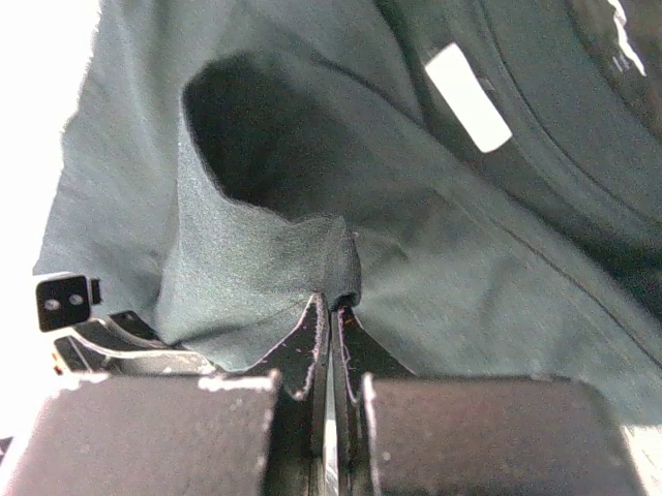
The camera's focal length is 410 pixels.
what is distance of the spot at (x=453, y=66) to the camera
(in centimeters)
13.1 centimetres
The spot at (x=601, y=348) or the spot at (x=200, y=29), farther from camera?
The spot at (x=200, y=29)
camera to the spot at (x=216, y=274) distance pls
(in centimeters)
18.6 centimetres
